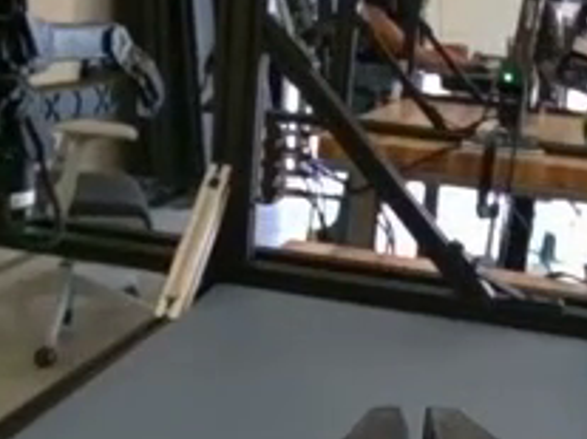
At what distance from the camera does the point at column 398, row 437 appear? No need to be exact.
Around 9 cm.
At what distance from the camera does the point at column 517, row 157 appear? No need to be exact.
Around 242 cm.
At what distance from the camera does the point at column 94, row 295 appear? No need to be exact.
Around 84 cm.
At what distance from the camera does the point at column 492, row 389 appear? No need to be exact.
Around 66 cm.
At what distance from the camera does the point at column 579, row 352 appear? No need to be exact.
Around 76 cm.
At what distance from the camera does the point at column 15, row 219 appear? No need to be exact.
Around 94 cm.
